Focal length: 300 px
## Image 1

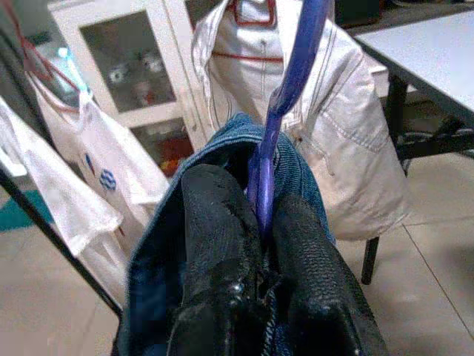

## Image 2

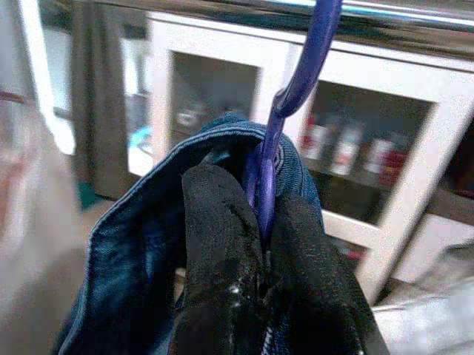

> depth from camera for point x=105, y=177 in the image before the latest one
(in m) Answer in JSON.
{"result_m": 0.58}
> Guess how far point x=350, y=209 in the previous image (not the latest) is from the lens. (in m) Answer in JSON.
{"result_m": 0.57}
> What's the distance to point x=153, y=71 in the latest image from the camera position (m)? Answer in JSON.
{"result_m": 0.82}
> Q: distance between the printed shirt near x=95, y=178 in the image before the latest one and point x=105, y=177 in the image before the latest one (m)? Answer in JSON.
{"result_m": 0.03}
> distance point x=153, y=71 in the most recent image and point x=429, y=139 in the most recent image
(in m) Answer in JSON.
{"result_m": 0.70}
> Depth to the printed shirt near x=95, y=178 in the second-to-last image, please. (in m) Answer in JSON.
{"result_m": 0.60}
